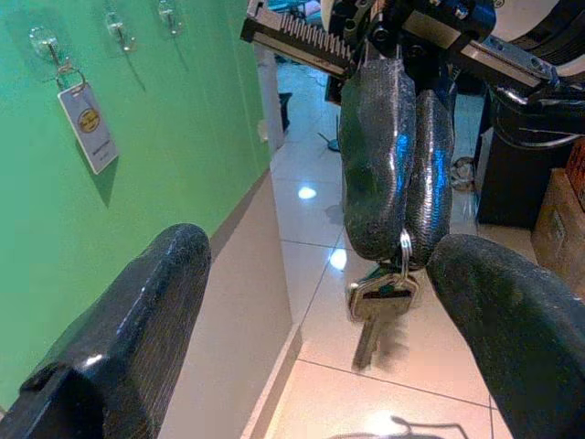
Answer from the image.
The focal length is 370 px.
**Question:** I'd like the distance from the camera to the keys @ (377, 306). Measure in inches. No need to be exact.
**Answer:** About 4 in

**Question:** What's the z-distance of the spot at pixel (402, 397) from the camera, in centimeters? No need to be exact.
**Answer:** About 93 cm

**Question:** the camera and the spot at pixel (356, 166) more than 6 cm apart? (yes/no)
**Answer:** Yes

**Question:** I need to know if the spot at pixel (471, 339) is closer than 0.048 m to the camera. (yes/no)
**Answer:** No

